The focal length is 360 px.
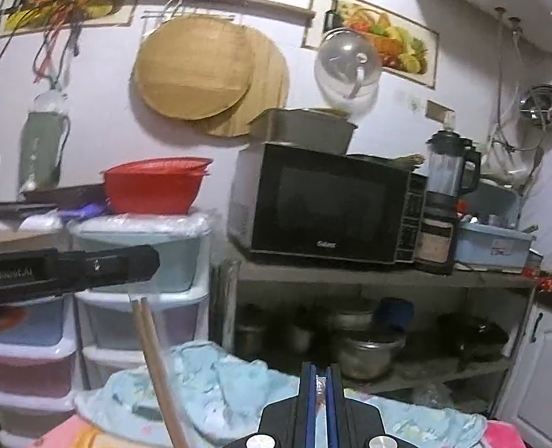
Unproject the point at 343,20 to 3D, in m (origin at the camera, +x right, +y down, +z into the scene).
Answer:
(0.227, -0.793, 1.177)

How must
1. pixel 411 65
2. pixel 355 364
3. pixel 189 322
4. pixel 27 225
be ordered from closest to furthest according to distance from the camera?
1. pixel 27 225
2. pixel 189 322
3. pixel 355 364
4. pixel 411 65

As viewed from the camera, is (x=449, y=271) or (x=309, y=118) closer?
(x=309, y=118)

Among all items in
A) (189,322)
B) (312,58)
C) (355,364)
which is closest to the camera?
(189,322)

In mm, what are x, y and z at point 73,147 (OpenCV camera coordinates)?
(-661, -274, 1002)

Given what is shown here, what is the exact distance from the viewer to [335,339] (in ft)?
3.249

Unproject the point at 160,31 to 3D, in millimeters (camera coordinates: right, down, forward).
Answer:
(-386, -639, 991)

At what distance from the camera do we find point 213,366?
25.58 inches

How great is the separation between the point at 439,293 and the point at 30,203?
1.570m

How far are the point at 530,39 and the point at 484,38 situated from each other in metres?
0.244

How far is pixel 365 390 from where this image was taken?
3.087ft

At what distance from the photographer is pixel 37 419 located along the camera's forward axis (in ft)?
2.451

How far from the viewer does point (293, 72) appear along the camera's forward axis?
1.164 m

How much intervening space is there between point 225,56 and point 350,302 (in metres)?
0.930

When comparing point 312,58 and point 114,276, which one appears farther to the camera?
point 312,58

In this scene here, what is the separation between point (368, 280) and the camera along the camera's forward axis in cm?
88.8

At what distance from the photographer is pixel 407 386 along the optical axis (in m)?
0.988

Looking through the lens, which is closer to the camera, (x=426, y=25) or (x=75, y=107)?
(x=75, y=107)

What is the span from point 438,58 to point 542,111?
0.565 m

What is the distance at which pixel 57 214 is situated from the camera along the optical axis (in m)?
0.739

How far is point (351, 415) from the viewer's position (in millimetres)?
86

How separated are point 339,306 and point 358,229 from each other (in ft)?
1.116

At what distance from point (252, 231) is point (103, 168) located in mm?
587
